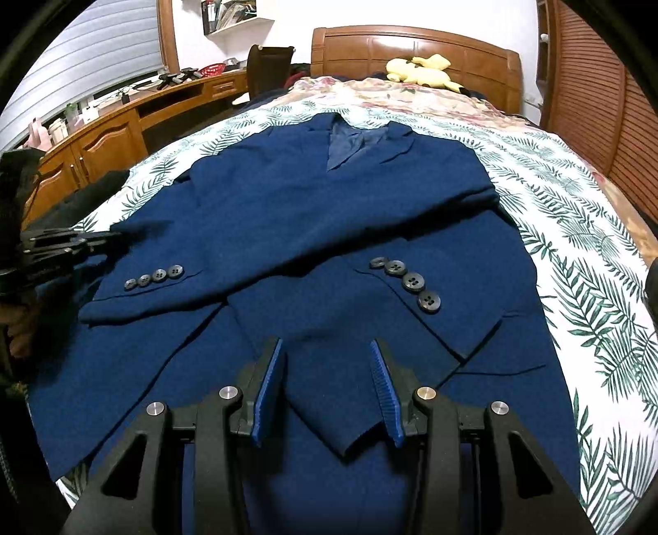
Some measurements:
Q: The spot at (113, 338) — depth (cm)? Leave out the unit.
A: 12.8
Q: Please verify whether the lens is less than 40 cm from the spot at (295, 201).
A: Yes
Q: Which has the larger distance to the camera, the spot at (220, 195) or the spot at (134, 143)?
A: spot at (134, 143)
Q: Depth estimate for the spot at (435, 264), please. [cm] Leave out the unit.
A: 16.7
